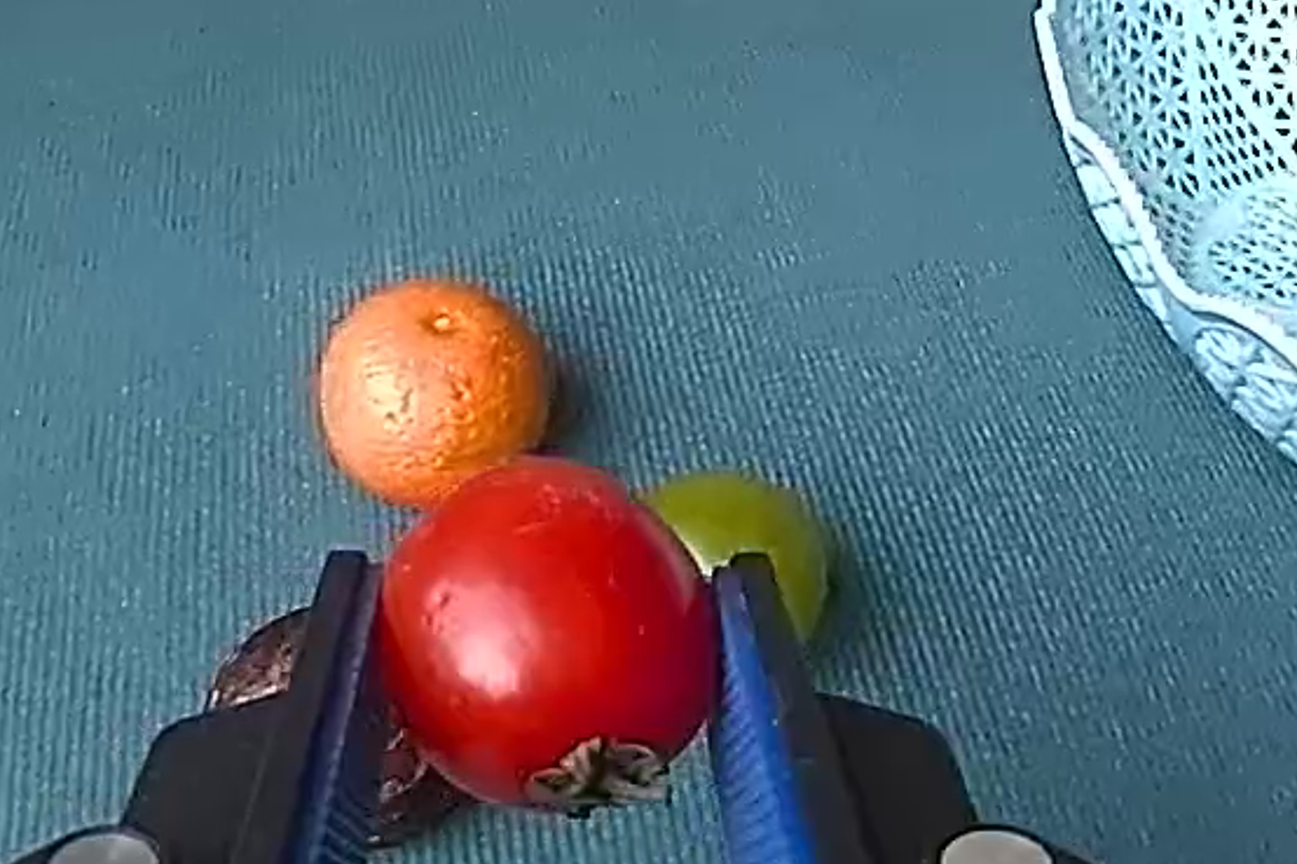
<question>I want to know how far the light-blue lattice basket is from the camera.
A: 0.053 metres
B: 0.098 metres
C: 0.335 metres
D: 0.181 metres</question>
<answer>C</answer>
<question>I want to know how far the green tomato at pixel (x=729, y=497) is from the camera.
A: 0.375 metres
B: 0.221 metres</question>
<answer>B</answer>
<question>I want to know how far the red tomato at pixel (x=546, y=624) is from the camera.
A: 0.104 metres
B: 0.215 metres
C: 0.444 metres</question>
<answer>A</answer>
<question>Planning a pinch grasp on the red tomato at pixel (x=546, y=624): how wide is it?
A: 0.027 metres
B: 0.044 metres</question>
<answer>A</answer>
